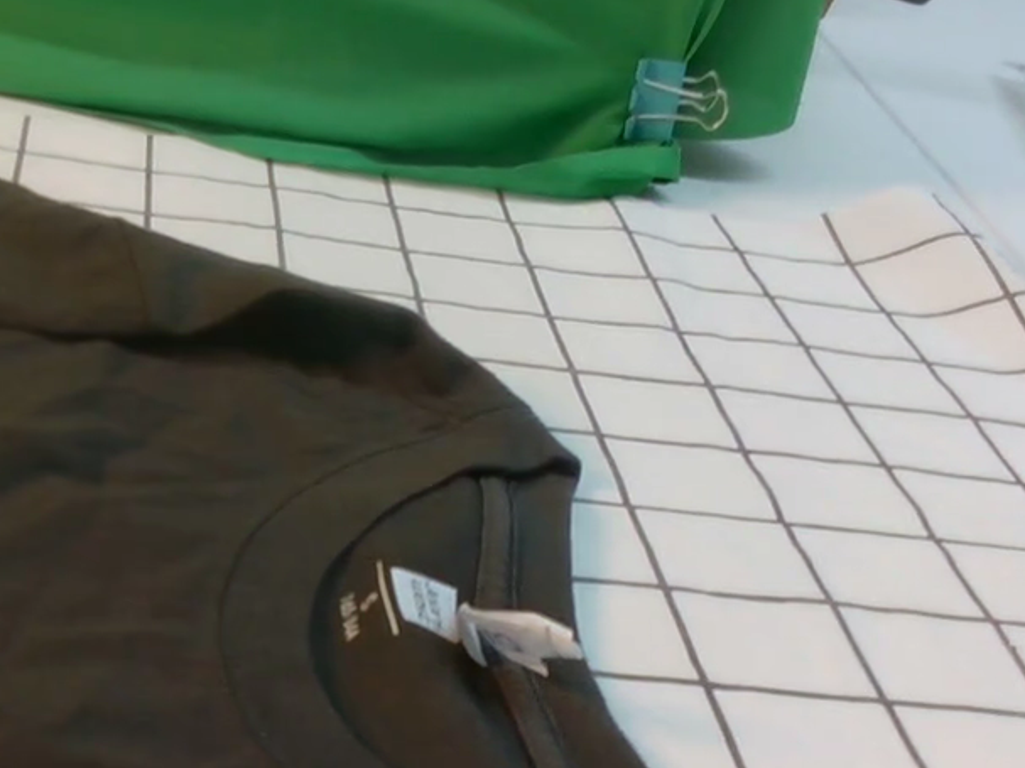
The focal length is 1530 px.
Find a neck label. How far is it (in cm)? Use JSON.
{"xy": [510, 628], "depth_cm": 38.4}
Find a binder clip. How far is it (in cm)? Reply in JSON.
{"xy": [676, 103], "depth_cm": 66.7}
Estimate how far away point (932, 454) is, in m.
0.524
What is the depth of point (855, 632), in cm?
43.5
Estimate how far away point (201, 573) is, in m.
0.395
